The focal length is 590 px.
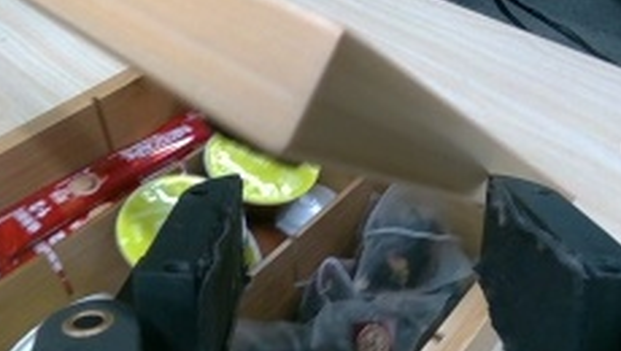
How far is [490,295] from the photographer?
9.5 centimetres

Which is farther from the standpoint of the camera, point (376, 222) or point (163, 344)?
point (376, 222)

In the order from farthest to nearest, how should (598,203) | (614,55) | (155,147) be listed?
1. (614,55)
2. (598,203)
3. (155,147)

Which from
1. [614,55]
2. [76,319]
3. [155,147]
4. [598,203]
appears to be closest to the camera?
[76,319]

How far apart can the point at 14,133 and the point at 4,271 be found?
6.8 cm

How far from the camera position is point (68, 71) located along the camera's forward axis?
44.8cm

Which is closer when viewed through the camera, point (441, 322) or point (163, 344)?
point (163, 344)

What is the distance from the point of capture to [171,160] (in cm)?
30.3

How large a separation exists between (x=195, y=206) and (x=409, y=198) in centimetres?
17.3

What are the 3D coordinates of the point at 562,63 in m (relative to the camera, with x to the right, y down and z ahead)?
(0.201, -0.089, 0.465)

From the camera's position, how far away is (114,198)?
0.932 ft

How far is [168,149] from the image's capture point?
0.995 ft

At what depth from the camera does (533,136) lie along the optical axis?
0.402 metres

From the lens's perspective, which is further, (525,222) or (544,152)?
(544,152)

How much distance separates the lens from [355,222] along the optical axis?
0.274 meters

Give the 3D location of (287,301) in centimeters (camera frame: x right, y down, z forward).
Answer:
(-1.0, 5.5, 25.7)

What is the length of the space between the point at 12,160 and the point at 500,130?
30.2 centimetres

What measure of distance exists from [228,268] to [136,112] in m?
0.263

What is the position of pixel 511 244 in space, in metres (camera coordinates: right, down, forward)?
(0.030, 0.010, 0.088)

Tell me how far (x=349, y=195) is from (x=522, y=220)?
17.2cm

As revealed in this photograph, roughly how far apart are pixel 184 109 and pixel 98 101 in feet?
0.199

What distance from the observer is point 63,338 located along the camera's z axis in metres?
0.063

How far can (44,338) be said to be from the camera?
0.207 feet
